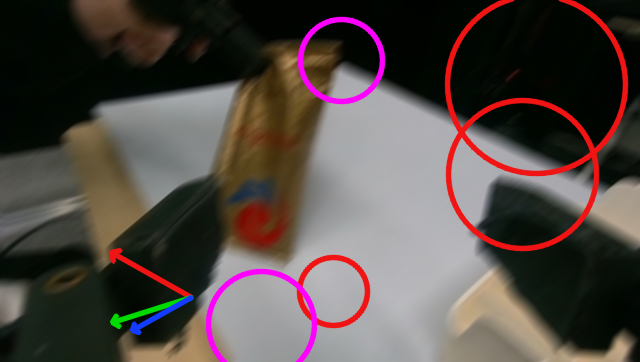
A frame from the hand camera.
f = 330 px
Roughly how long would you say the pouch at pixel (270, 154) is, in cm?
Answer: 18.9
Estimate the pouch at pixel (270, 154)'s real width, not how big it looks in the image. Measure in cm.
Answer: 8.0
